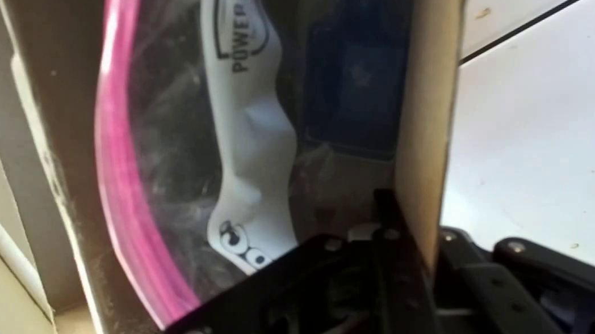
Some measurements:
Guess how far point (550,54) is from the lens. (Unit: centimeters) ~30.6 centimeters
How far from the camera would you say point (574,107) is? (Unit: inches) ~12.2 inches
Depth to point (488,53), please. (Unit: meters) ~0.326 meters
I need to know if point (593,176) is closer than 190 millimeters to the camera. no
